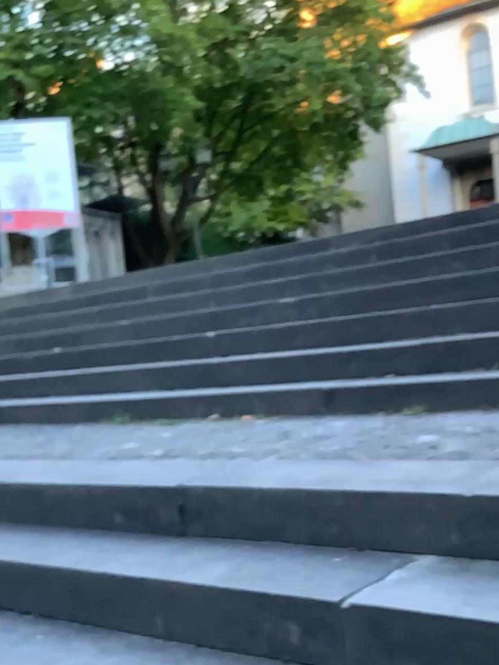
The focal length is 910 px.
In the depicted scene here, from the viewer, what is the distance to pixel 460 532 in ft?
6.40

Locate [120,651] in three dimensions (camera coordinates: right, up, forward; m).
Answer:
(-0.29, -0.73, 2.08)

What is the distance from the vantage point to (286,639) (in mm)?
1879

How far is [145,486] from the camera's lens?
104 inches

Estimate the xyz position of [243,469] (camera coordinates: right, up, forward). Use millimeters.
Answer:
(-16, -396, 2625)

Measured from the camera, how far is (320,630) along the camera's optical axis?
1822 millimetres

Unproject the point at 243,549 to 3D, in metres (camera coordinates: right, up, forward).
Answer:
(-0.01, -0.55, 2.28)

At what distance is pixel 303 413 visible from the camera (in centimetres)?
413

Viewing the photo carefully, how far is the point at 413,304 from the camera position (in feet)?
15.8

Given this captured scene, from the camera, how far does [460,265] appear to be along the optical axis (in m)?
4.88

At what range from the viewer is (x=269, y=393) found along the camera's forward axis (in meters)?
4.56

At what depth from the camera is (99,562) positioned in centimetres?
237
